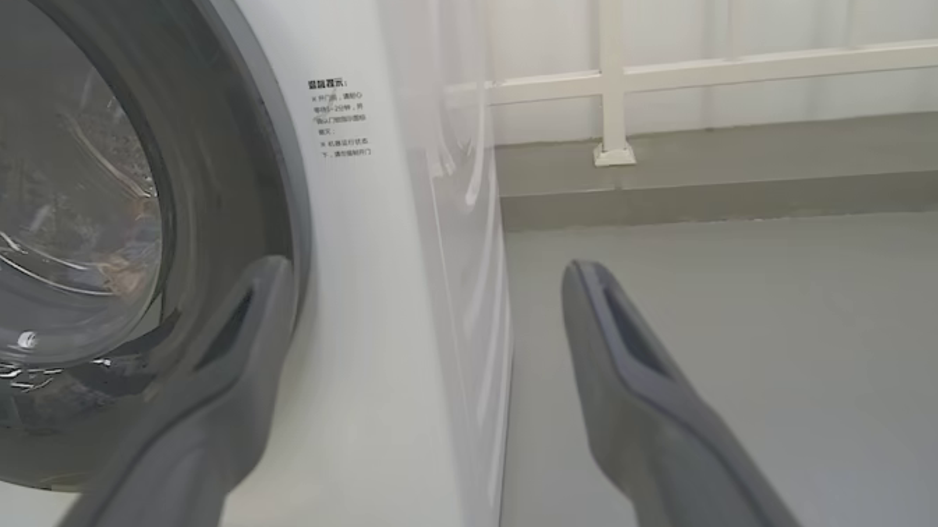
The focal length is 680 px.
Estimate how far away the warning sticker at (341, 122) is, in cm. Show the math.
Physical size ≈ 4.5 cm
Opposite edges: (334, 77), (347, 158)
Size in pixels = √((347 − 334)² + (158 − 77)²) = 82 px
Depth = focal length × physical size ÷ size in pixels = 680 × 4.5 ÷ 82 = 37.3 cm
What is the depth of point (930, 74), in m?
1.087
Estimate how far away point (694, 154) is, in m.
1.131
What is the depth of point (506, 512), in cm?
65.2
